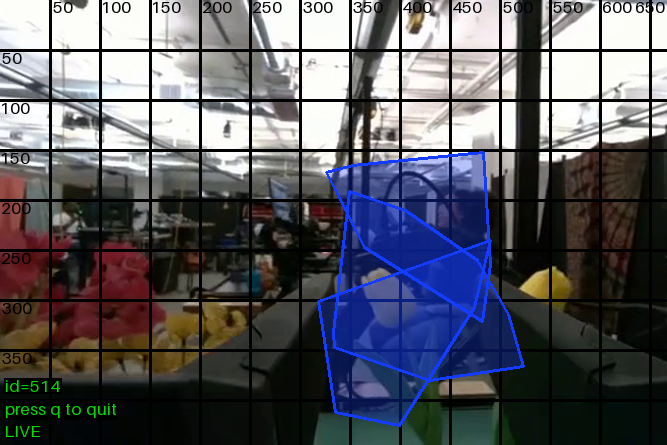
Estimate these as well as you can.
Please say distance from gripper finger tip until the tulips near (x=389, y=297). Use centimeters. Around 18.2 centimeters
